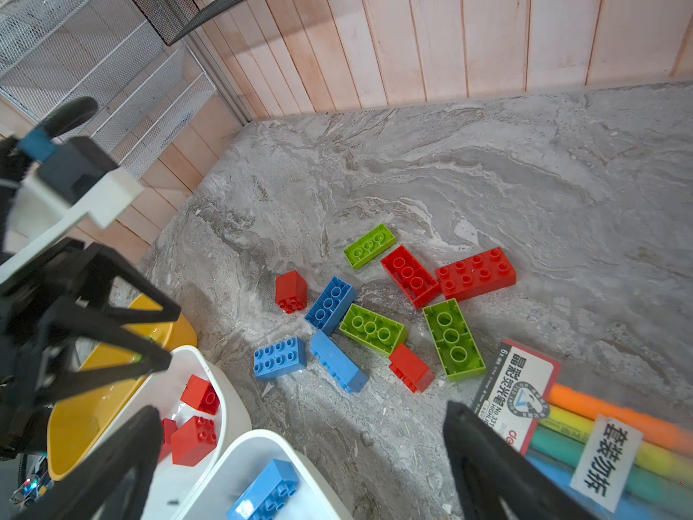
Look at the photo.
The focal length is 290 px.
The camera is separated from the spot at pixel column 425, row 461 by 26cm.
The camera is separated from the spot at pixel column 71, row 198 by 15cm.
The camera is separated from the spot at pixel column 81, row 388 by 16cm.
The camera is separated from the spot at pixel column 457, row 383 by 29cm.
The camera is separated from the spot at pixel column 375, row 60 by 54cm.
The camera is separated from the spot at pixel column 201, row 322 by 45cm.
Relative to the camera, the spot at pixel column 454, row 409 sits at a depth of 10cm.
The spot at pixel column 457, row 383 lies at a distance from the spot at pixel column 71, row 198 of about 32cm.
